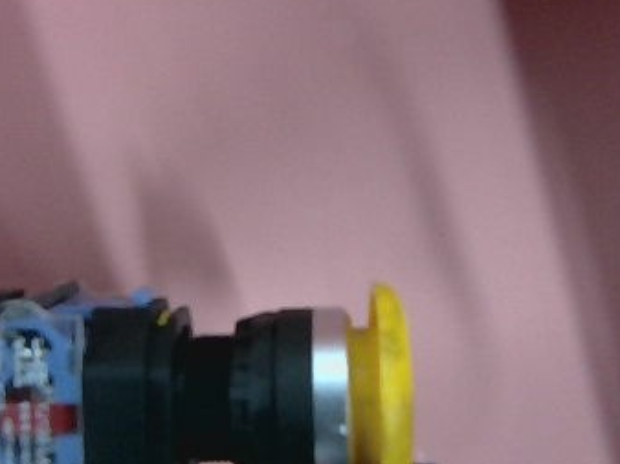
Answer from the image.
**the point at (446, 413) vs the button located at (162, 413), which is further away
(a) the button located at (162, 413) (b) the point at (446, 413)**
(b)

**Are the camera and the point at (580, 120) separated by more than 0.4 metres?
(a) No (b) Yes**
(a)

**What's the distance from my viewpoint to the point at (206, 384)?
(a) 0.906 metres (b) 0.129 metres (c) 0.247 metres (d) 0.473 metres**
(b)

**Find the depth of the point at (507, 138).
(a) 0.094 metres (b) 0.047 metres (c) 0.186 metres**
(c)

**Find the distance between the button located at (162, 413) and the point at (507, 138).
(a) 0.100 metres (b) 0.214 metres**
(a)

**Checking: how far is the point at (547, 154) from my camera right now?
(a) 0.187 metres (b) 0.291 metres**
(a)

